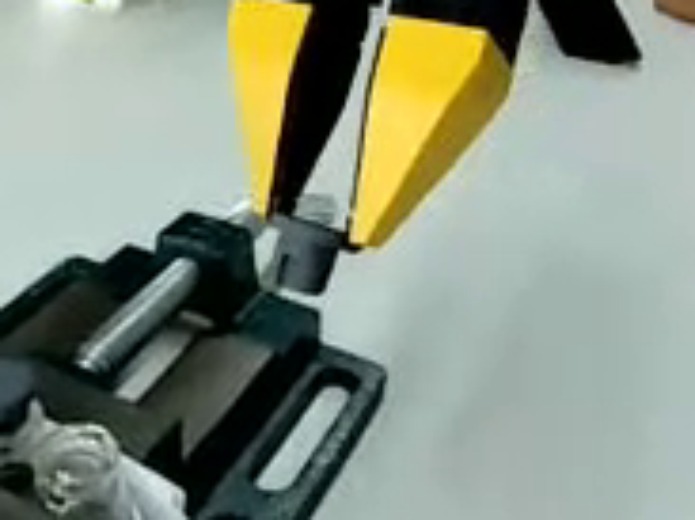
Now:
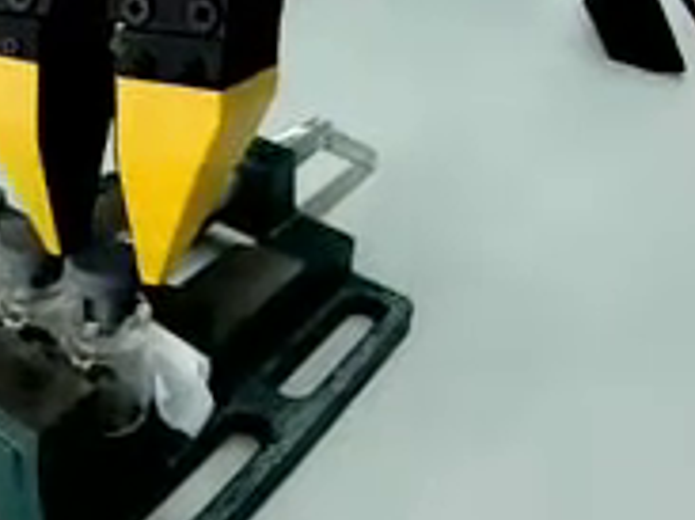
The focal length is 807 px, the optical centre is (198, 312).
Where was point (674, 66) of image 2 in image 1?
[630, 56]
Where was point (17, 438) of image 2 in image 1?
out of view
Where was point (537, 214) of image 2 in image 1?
[504, 245]
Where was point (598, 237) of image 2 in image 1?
[568, 261]
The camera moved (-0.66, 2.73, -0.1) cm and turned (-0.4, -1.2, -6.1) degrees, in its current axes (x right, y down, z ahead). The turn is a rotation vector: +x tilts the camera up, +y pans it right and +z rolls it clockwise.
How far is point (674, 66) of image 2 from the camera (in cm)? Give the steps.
In image 1: (630, 56)
Lens distortion: too large to triangulate
Depth ≈ 57.0 cm
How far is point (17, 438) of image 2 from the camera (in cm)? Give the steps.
In image 1: out of view, so can't triangulate
Depth ≈ 16.4 cm
